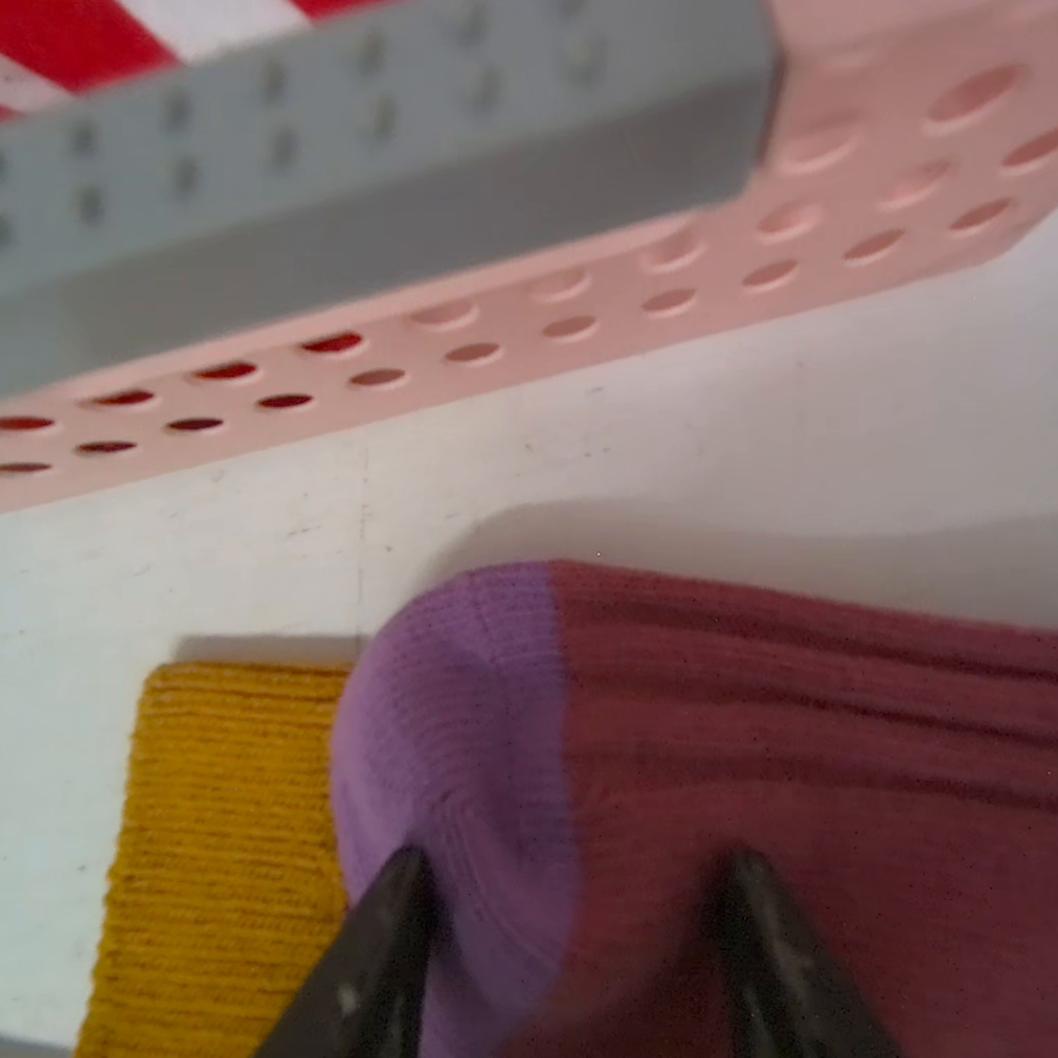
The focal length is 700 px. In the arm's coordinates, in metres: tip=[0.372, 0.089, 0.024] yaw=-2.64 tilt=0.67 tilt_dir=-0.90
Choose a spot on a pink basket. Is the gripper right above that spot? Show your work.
Pink basket: at (917, 156)
Spot straight below the gripper: (568, 891)
Offset right in the picture ≈ 0.041 m
Offset up in the picture ≈ 0.078 m
Picture right, in the arm's axes = (cos(yaw), sin(yaw)) = (cos(-2.64), sin(-2.64)) = (-0.877, -0.481)
Picture up, in the arm's axes = (-sin(yaw), cos(yaw)) = (0.481, -0.877)
Move = offset right × picture right + offset up × picture up = 0.041 × (-0.877, -0.481) + 0.078 × (0.481, -0.877) = (0.002, -0.088) m
New position = tip + move = (0.372, 0.089) + (0.002, -0.088) = (0.374, 0.001) m
Length of the move = √(0.002² + (-0.088)²) = 0.088 m
Lined up (within 0.02 m)? 0.088 ≥ 0.02, so no
